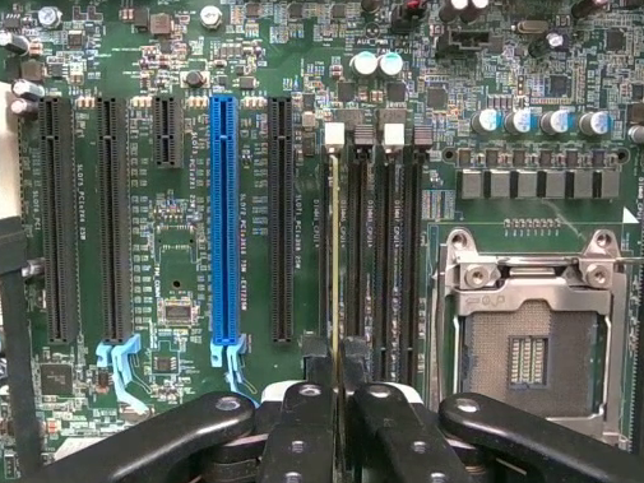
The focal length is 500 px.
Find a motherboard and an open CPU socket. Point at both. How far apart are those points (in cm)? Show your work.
Motherboard: at (176, 50), depth ≈ 18.2 cm
Open CPU socket: at (529, 348), depth ≈ 19.1 cm
Difference in the image plane ≈ 17.4 cm
Depth difference = 19.1 - 18.2 = 0.9 cm
Total distance = √(difference in the image plane² + depth difference²) = √(17.4² + 0.9²) = 17.4 cm
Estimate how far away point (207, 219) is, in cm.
18.7
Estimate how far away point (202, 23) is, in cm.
18.1
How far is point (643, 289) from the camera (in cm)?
19.1
